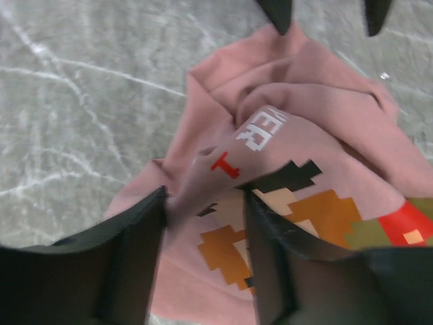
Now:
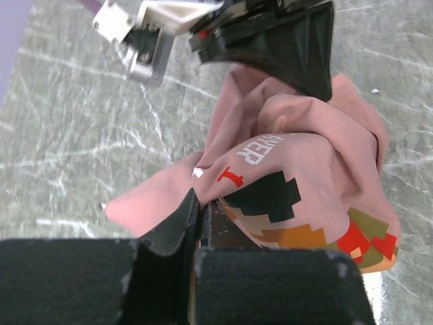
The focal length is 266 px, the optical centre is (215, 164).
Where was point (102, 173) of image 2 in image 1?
[40, 221]
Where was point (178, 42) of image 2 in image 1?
[117, 18]
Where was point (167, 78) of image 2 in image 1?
[111, 73]
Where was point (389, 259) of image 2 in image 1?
out of view
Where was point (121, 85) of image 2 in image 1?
[39, 87]
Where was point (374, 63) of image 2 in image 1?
[379, 41]
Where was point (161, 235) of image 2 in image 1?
on the gripper
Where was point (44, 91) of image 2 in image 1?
out of view
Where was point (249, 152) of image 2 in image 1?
moved
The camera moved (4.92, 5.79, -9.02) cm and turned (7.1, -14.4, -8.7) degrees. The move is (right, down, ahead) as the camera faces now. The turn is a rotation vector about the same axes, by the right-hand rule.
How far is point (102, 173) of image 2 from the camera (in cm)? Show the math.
Match in image 1: (40, 221)
Lens distortion: small
With the camera's turn undone = (40, 221) rotated by (-7.1, 14.4, 8.7) degrees = (112, 227)
Shift in y = 227 − 173 = 54 px
Pixels from centre = 227 − 164 = 63 px
Depth = (focal length × move down − pixels from centre × move ahead) / shift = (266 × 5.79 − 63 × (-9.02)) / 54 = (1540.14 − (-568.26)) / 54 = 2108.4 / 54 = 39.0 cm
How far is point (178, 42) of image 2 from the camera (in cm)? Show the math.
Match in image 1: (117, 18)
Lens distortion: small
With the camera's turn undone = (117, 18) rotated by (-7.1, 14.4, 8.7) degrees = (209, 57)
Shift in x = 209 − 178 = 31 px
Pixels from centre = 209 − 215 = -6 px
Depth = (focal length × move right − pixels from centre × move ahead) / shift = (266 × 4.92 − (-6) × (-9.02)) / 31 = (1308.72 − 54.12) / 31 = 1254.6 / 31 = 40.5 cm
